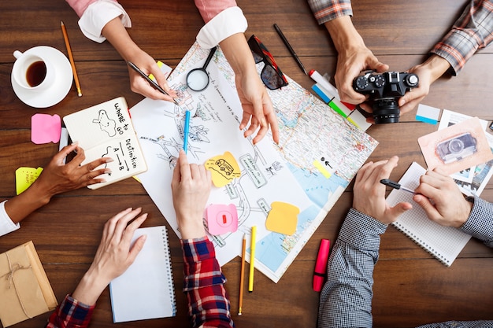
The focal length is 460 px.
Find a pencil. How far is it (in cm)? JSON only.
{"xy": [242, 274], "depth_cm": 97.4}
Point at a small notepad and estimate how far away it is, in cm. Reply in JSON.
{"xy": [423, 225], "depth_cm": 98.1}
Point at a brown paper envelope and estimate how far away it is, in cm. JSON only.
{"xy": [41, 276], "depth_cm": 98.9}
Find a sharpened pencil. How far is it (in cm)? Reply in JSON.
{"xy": [71, 58], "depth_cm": 101.4}
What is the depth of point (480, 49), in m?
1.006
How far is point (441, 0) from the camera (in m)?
1.018
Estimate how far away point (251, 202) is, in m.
0.987
